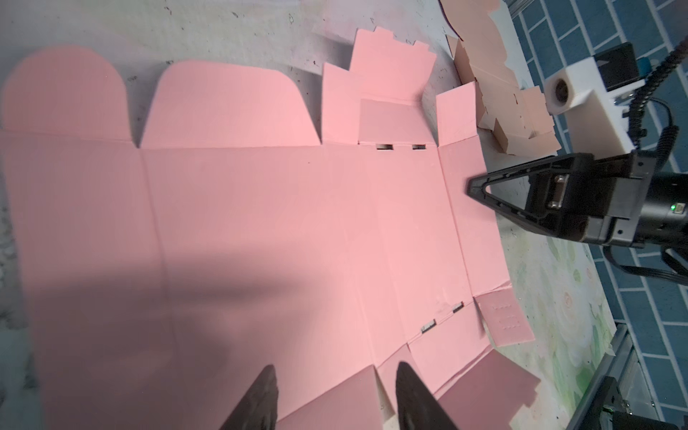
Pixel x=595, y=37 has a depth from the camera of 51.2 centimeters.
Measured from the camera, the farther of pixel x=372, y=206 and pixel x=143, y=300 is pixel x=372, y=206.
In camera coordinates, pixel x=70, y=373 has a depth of 9.3 centimeters.
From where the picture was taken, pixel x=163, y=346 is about 10.9 centimeters away.
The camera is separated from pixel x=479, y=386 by 20.3 centimeters.
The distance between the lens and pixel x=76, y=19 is 12.0 centimeters.
